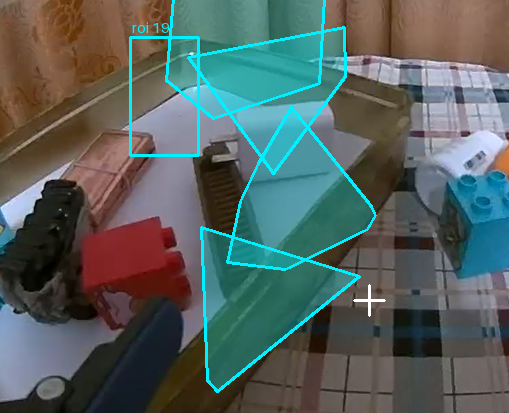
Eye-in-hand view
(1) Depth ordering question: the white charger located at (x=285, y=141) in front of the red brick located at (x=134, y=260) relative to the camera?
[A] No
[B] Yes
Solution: [A] No
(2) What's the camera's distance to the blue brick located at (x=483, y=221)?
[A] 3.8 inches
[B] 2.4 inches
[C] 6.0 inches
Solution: [C] 6.0 inches
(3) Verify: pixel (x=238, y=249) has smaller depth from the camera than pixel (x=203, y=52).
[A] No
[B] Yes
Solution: [B] Yes
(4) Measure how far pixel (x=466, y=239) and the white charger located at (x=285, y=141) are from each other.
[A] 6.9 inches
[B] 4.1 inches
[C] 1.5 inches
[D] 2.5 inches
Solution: [B] 4.1 inches
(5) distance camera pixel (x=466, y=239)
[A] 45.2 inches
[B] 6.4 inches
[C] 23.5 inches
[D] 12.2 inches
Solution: [B] 6.4 inches
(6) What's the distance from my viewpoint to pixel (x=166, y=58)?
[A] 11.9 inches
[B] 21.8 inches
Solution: [A] 11.9 inches
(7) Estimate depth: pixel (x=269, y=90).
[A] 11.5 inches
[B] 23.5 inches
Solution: [A] 11.5 inches
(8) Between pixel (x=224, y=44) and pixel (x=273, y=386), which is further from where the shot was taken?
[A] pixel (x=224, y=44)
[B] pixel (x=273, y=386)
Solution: [A] pixel (x=224, y=44)
